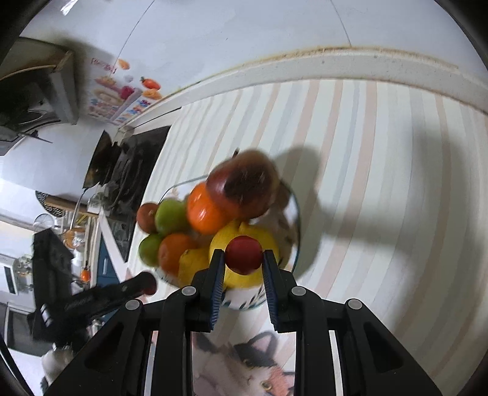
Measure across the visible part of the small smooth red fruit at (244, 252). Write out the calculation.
True size ≈ 2.6 cm
Endpoints: (235, 272), (252, 237)
Apparent size = √((252 - 235)² + (272 - 237)²) = 39 px
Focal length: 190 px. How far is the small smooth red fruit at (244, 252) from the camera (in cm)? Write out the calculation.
Depth = focal length · true size / apparent size = 190 · 2.6 / 39 = 12.7 cm
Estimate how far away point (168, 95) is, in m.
0.419
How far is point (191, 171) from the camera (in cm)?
33.1
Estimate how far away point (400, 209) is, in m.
0.128
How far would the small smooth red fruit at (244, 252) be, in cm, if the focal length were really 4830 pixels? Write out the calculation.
Depth = focal length · true size / apparent size = 4830 · 2.6 / 39 = 322.0 cm
